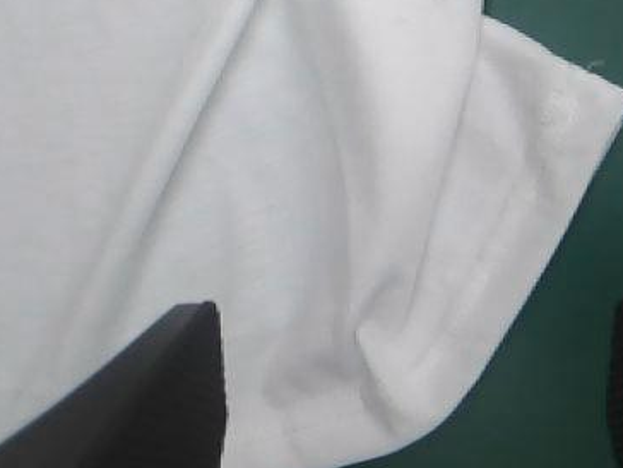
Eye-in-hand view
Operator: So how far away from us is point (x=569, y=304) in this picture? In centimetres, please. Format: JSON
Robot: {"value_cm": 26.8}
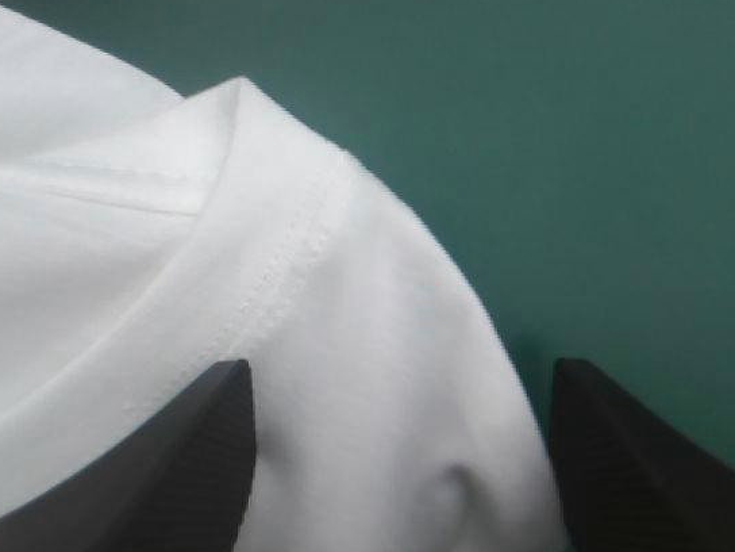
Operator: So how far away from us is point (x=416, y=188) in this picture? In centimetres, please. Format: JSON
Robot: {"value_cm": 14.5}
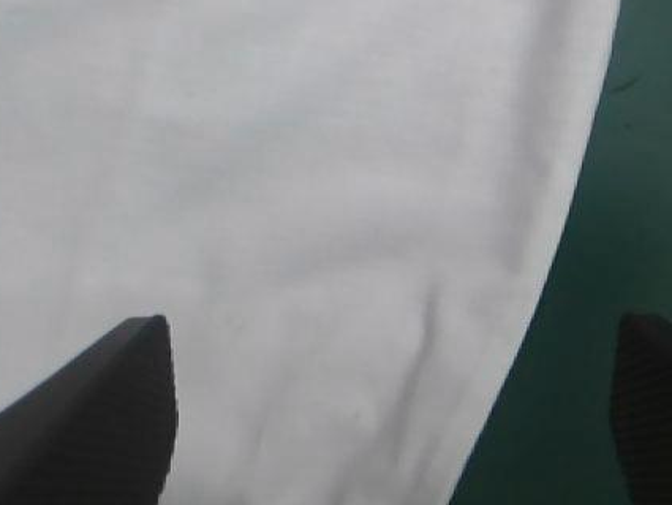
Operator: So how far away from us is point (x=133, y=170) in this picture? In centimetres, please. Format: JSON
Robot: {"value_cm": 23.2}
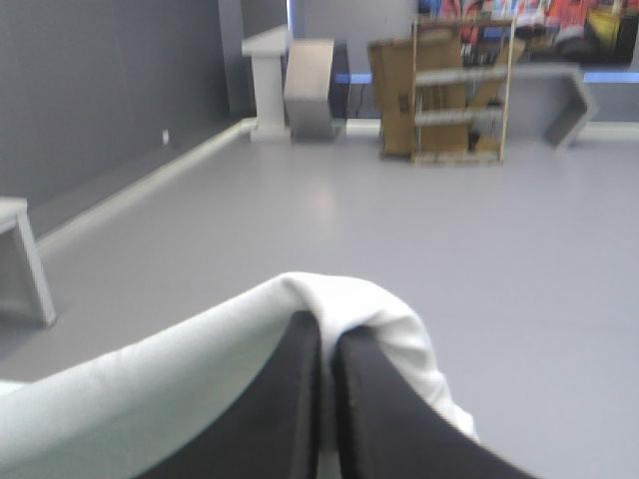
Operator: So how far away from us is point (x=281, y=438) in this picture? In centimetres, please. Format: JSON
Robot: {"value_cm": 6.8}
